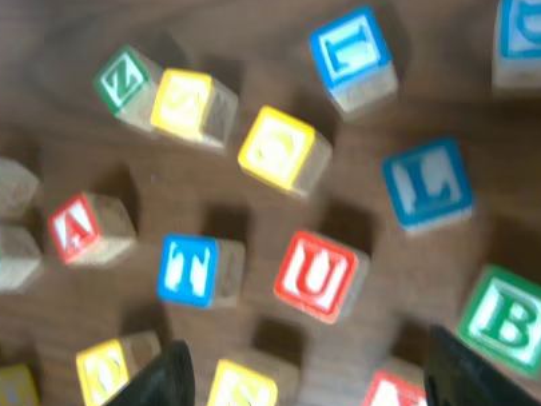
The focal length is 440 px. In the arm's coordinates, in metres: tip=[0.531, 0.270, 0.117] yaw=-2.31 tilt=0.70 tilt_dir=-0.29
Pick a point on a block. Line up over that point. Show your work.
Block: pixel (322, 273)
Where the gripper would land: (382, 333)
Error right in the picture ~ -0.020 m
Error up in the picture ~ 0.026 m
Picture right, in the arm's axes = (cos(yaw), sin(yaw)) = (cos(-2.31), sin(-2.31)) = (-0.674, -0.739)
Picture up, in the arm's axes = (-sin(yaw), cos(yaw)) = (0.739, -0.674)
Move = error right * picture right + error up * picture up = -0.020 * (-0.674, -0.739) + 0.026 * (0.739, -0.674) = (0.033, -0.003) m
New position = tip + move = (0.531, 0.270) + (0.033, -0.003) = (0.564, 0.267) m
Distance to move = sqrt(0.033**2 + (-0.003)**2) = 0.033 m
Lined up already (within 0.02 m)? 0.033 >= 0.02, so no
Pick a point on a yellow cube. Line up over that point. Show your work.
Yellow cube: pixel (283, 155)
Where the gripper would land: (382, 333)
Error right in the picture ~ -0.037 m
Error up in the picture ~ 0.079 m
Picture right, in the arm's axes = (cos(yaw), sin(yaw)) = (cos(-2.31), sin(-2.31)) = (-0.674, -0.739)
Picture up, in the arm's axes = (-sin(yaw), cos(yaw)) = (0.739, -0.674)
Move = error right * picture right + error up * picture up = -0.037 * (-0.674, -0.739) + 0.079 * (0.739, -0.674) = (0.083, -0.026) m
New position = tip + move = (0.531, 0.270) + (0.083, -0.026) = (0.614, 0.244) m
Distance to move = sqrt(0.083**2 + (-0.026)**2) = 0.087 m
Lined up already (within 0.02 m)? 0.087 >= 0.02, so no
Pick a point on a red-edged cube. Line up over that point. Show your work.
Red-edged cube: pixel (91, 227)
Where the gripper would land: (382, 333)
Error right in the picture ~ -0.148 m
Error up in the picture ~ 0.052 m
Picture right, in the arm's axes = (cos(yaw), sin(yaw)) = (cos(-2.31), sin(-2.31)) = (-0.674, -0.739)
Picture up, in the arm's axes = (-sin(yaw), cos(yaw)) = (0.739, -0.674)
Move = error right * picture right + error up * picture up = -0.148 * (-0.674, -0.739) + 0.052 * (0.739, -0.674) = (0.138, 0.074) m
New position = tip + move = (0.531, 0.270) + (0.138, 0.074) = (0.669, 0.344) m
Distance to move = sqrt(0.138**2 + 0.074**2) = 0.157 m
Lined up already (within 0.02 m)? 0.157 >= 0.02, so no
